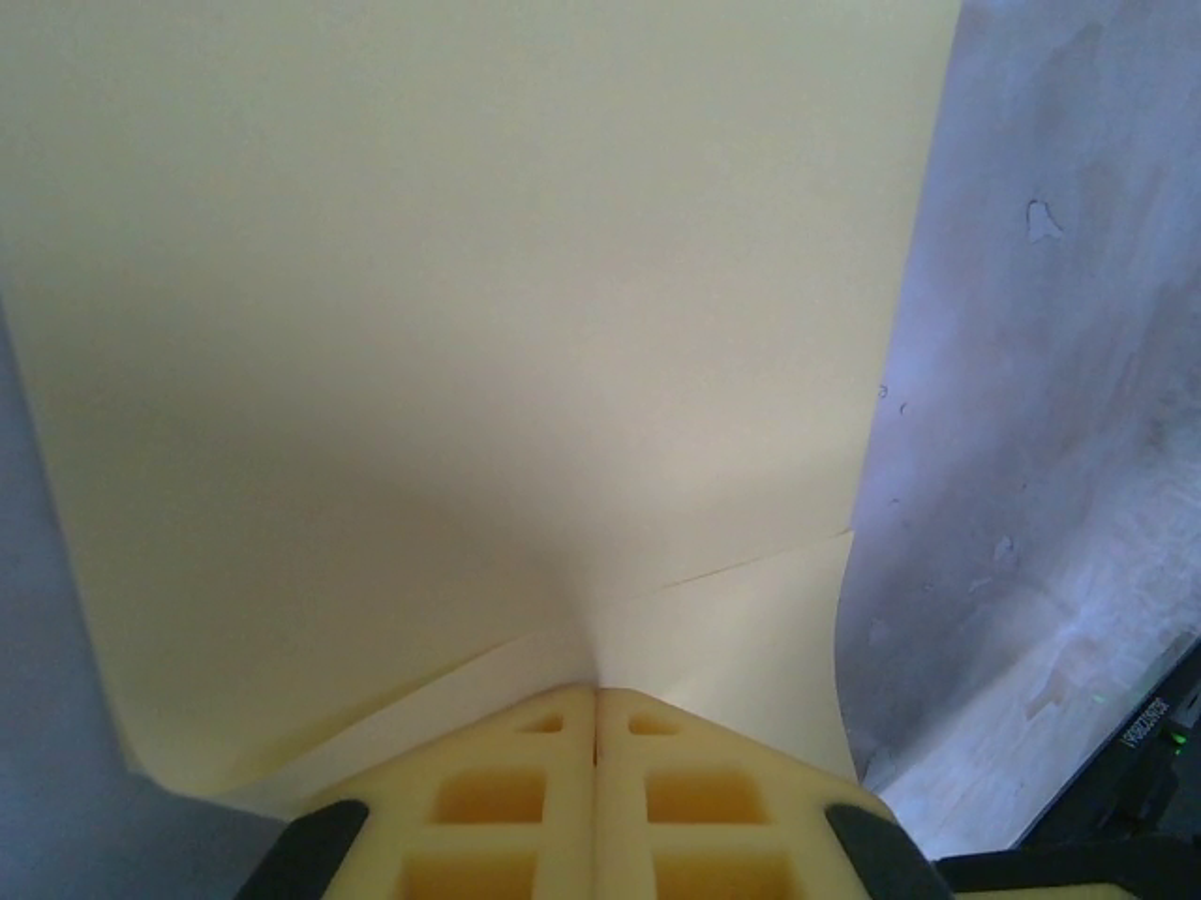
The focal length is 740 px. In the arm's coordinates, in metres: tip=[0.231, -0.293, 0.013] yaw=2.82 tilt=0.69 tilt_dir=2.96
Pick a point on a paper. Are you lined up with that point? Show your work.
Paper: pixel (471, 319)
Going straight down, the gripper lands at: (584, 717)
Offset right in the picture ≈ -0.013 m
Offset up in the picture ≈ 0.052 m
Picture right, in the arm's axes = (cos(yaw), sin(yaw)) = (cos(2.82), sin(2.82)) = (-0.949, 0.316)
Picture up, in the arm's axes = (-sin(yaw), cos(yaw)) = (-0.316, -0.949)
Move = offset right × picture right + offset up × picture up = -0.013 × (-0.949, 0.316) + 0.052 × (-0.316, -0.949) = (-0.004, -0.053) m
Goal = tip + move = (0.231, -0.293) + (-0.004, -0.053) = (0.227, -0.346) m
Length of the move = √((-0.004)² + (-0.053)²) = 0.053 m
Lined up (within 0.02 m)? 0.053 ≥ 0.02, so no
